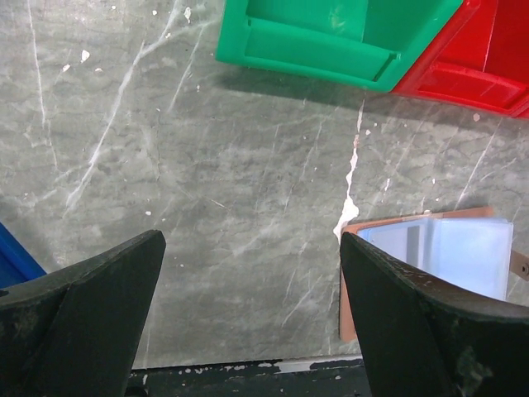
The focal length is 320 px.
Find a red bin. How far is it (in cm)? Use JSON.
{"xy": [471, 47], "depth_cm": 26.5}
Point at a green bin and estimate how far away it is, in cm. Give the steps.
Position in the image: (393, 28)
Endpoints: (218, 45), (426, 45)
Span in pixels = 426 − 218 = 208 px
Physical span ≈ 12.2 cm
Depth = focal length × physical span / span in pixels = 320 × 12.2 / 208 = 18.8 cm
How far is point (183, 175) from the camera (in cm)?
22.0
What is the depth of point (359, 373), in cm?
29.7
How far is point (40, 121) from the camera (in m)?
0.190
